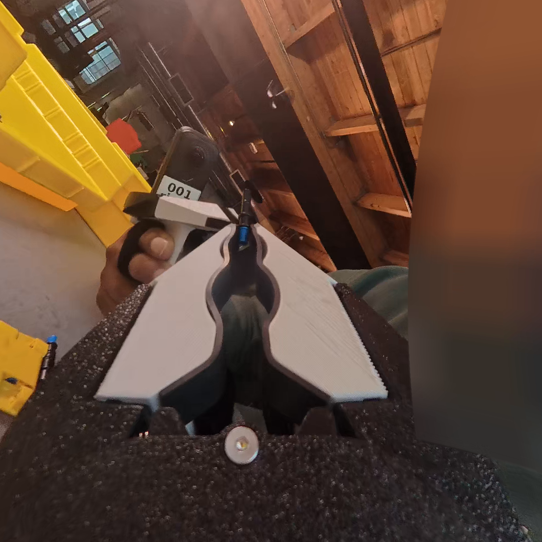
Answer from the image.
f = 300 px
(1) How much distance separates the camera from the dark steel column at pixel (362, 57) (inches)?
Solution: 104.2 in
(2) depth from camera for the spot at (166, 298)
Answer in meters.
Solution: 0.088 m
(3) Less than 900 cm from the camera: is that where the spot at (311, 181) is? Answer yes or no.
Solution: yes
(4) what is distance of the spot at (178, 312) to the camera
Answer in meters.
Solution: 0.084 m
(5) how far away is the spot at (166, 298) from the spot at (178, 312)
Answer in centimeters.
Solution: 0.8 cm
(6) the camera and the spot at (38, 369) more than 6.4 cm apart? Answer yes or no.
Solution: yes
